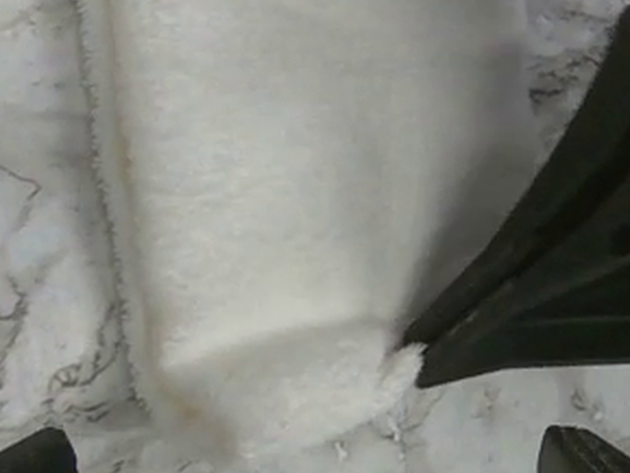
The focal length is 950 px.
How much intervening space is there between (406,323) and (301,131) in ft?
0.224

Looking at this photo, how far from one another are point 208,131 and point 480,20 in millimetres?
117

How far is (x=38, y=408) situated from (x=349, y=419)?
0.284ft

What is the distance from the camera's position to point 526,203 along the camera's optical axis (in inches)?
10.44

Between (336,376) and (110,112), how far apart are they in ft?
0.306

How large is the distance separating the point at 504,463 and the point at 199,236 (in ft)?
0.577

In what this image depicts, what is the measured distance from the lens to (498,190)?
0.327 metres

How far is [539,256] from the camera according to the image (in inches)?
10.40

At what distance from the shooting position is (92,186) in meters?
0.238

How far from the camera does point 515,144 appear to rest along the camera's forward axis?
0.333 metres

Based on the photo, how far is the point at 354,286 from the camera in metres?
0.283

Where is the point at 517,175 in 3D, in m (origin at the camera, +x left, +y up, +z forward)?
(-0.072, 0.021, 0.335)

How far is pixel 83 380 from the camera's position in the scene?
0.782ft

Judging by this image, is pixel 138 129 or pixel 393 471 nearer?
pixel 138 129

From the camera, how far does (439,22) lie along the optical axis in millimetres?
304

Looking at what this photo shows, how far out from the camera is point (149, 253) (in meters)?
0.240

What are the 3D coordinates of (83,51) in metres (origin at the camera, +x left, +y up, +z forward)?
(0.055, 0.044, 0.234)

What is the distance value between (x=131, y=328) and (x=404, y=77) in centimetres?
11.4

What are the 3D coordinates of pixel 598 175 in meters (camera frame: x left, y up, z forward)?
(-0.074, 0.016, 0.248)
